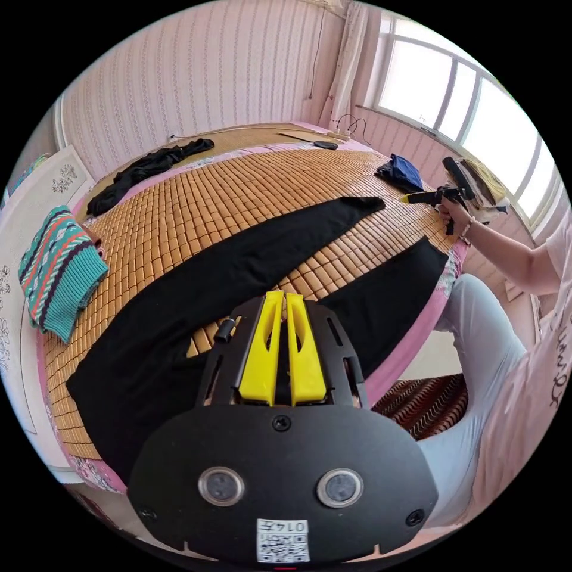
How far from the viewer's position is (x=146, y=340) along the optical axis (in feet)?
0.600

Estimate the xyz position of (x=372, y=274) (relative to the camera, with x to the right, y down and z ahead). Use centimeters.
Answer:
(15.3, -3.1, 28.2)

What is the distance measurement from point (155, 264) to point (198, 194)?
234 mm

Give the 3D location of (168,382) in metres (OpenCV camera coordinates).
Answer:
(-0.154, 0.117, 0.166)

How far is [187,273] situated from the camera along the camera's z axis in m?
0.245

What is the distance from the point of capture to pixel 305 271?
0.886 feet

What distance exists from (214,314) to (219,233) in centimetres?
17.3

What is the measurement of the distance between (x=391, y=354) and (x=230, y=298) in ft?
0.853

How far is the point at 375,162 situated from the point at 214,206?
0.854m

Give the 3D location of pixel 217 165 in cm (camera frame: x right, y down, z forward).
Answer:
(-25.3, -45.5, 47.2)

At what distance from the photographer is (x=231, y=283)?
242 millimetres

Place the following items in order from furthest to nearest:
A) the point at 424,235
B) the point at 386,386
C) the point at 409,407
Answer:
the point at 424,235 > the point at 409,407 > the point at 386,386

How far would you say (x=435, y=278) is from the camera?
297 millimetres

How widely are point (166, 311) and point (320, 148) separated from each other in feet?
3.065

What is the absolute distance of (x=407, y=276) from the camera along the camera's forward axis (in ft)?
0.942

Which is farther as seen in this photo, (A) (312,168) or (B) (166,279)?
(A) (312,168)

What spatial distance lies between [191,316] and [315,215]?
0.312 meters

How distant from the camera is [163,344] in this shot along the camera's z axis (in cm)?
18.8

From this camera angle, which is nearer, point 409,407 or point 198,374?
point 198,374

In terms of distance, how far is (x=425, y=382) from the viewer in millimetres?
348

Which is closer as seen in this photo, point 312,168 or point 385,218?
point 385,218

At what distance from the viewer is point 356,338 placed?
22.4 centimetres

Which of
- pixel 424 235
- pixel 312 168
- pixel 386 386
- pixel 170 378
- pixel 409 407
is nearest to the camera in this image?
pixel 170 378
